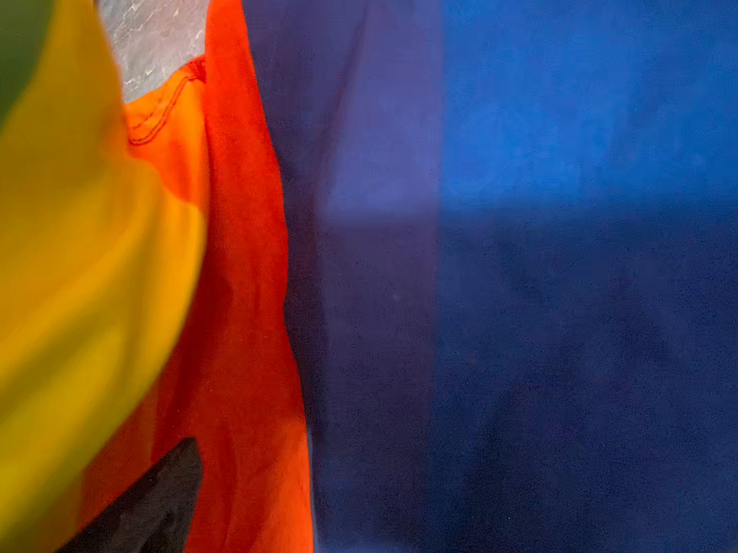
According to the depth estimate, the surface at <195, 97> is 15 cm from the camera.
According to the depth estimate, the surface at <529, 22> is 8 cm from the camera.
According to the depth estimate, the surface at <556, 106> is 8 cm from the camera.
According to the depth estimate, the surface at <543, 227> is 9 cm from the camera.
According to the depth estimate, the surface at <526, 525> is 9 cm from the camera.
